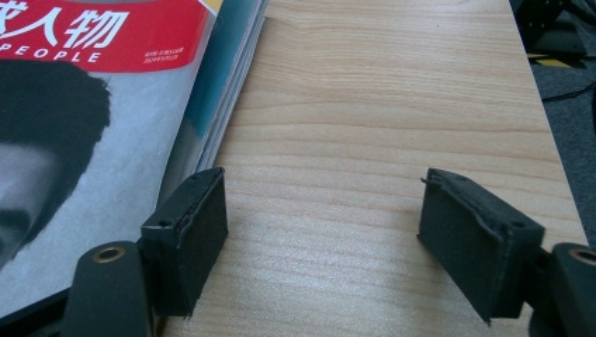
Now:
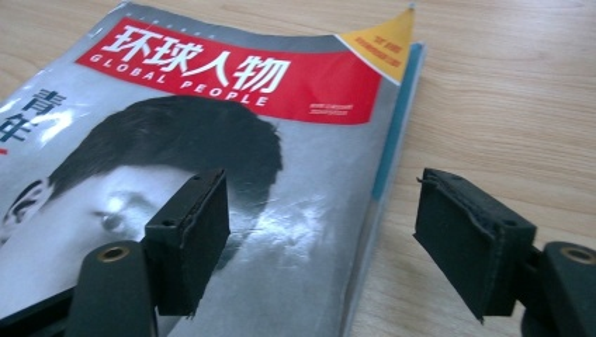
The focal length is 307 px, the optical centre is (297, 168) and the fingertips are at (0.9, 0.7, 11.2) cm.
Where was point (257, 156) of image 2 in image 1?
[84, 115]
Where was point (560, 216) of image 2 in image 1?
[396, 135]
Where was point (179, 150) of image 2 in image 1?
out of view
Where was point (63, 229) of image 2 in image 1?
out of view
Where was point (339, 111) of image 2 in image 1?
[171, 56]
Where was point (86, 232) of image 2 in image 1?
out of view
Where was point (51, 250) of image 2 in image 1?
out of view
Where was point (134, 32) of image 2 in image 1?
out of view
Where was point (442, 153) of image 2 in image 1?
[290, 90]
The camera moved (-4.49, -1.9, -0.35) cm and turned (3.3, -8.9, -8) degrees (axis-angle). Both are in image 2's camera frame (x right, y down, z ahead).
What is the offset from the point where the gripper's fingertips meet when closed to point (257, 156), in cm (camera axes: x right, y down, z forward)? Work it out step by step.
Same point in image 1: (84, 115)
Lens distortion: small
With the camera's turn undone = (84, 115) rotated by (-3.3, 8.9, 8) degrees = (157, 114)
Parallax in x = 157 − 257 = -100 px
Pixels from centre = 157 − 297 = -140 px
Depth = (focal length × move right − pixels from centre × move ahead) / parallax = (307 × (-4.49) − (-140) × (-0.35)) / (-100) = (-1378.43 − 49) / (-100) = -1427.43 / (-100) = 14.3 cm
Right of the camera = (x − centre x) × depth / focal length = (257 − 297) × 14.3 / 307 = -1.9 cm
Down from the camera = (y − centre y) × depth / focal length = (156 − 168) × 14.3 / 307 = -0.6 cm
Offset = (right, down, depth) − fingertips = (-1.9, -0.6, 14.3) − (0.9, 0.7, 11.2) = (-2.8, -1.3, 3.1) cm
Is that point where the fingertips would close? no
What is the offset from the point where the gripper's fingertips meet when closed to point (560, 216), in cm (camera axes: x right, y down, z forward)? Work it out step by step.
Same point in image 1: (396, 135)
Lens distortion: small
With the camera's turn undone = (396, 135) rotated by (-3.3, 8.9, 8) degrees = (454, 170)
Parallax in x = 454 − 560 = -106 px
Pixels from centre = 454 − 297 = 157 px
Depth = (focal length × move right − pixels from centre × move ahead) / parallax = (307 × (-4.49) − 157 × (-0.35)) / (-106) = (-1378.43 − (-54.95)) / (-106) = -1323.48 / (-106) = 12.5 cm
Right of the camera = (x − centre x) × depth / focal length = (560 − 297) × 12.5 / 307 = 10.7 cm
Down from the camera = (y − centre y) × depth / focal length = (216 − 168) × 12.5 / 307 = 2.0 cm
Offset = (right, down, depth) − fingertips = (10.7, 2.0, 12.5) − (0.9, 0.7, 11.2) = (9.8, 1.3, 1.3) cm
Is that point where the fingertips would close? no
